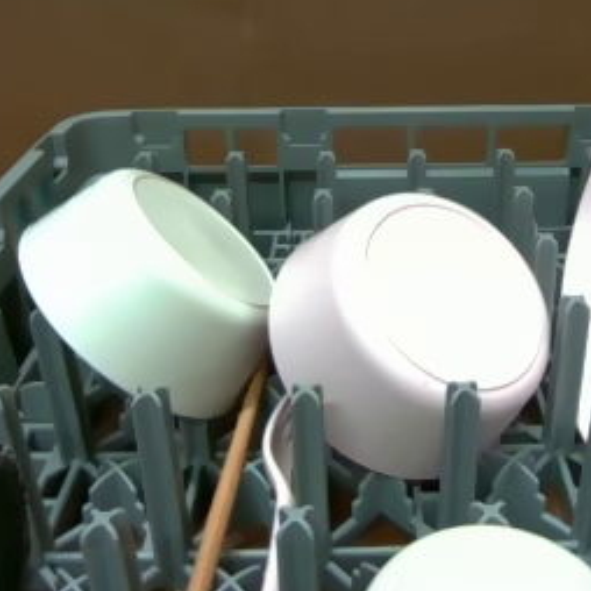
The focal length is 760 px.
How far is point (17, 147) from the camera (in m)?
0.644
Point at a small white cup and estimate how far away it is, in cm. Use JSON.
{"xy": [143, 271], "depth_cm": 28.5}
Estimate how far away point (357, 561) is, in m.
0.281
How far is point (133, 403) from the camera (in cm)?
24.6
